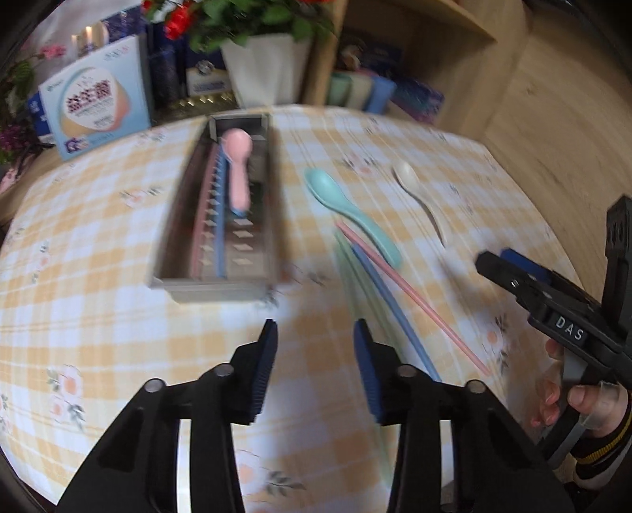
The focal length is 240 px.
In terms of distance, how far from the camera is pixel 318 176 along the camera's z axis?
26.5 cm

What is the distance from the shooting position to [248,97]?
0.374 m

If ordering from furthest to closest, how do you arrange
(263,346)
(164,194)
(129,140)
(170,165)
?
(129,140)
(170,165)
(164,194)
(263,346)

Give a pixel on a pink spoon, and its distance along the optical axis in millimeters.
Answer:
[237, 170], 246 millimeters

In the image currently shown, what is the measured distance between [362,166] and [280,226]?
170mm

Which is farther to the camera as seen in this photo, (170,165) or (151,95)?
(151,95)

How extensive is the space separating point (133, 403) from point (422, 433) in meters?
0.087

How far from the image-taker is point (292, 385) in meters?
0.161

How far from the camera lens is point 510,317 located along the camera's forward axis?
0.221 m

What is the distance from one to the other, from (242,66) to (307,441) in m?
0.512

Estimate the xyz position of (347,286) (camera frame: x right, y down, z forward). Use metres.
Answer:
(0.029, 0.021, 0.214)

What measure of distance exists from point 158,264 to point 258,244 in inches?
3.82

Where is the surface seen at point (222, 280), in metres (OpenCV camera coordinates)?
(-0.062, 0.012, 0.155)

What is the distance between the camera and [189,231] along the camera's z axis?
218mm

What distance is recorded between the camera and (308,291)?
0.676 ft

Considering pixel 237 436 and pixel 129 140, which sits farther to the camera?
pixel 129 140

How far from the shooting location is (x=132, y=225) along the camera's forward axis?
213 mm

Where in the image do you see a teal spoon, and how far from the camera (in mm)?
(352, 215), 244 mm

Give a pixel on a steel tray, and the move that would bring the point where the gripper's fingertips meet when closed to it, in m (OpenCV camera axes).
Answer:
[174,237], offset (-0.122, -0.057, 0.056)

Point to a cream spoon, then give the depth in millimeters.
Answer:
[419, 197], 297 millimeters

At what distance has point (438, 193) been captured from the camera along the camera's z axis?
0.328 m
